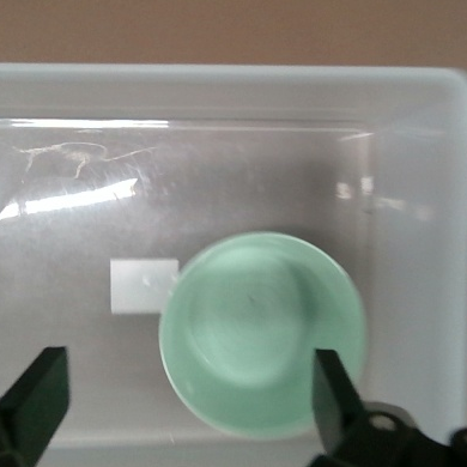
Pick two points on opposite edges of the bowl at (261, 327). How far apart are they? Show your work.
Real size ≈ 12.2 cm
Edges: (187, 407), (334, 260)
Size in the image = √((334 - 187)² + (407 - 260)²) = 208 px
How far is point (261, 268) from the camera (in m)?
0.313
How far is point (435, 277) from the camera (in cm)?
24.5
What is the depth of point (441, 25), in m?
0.314
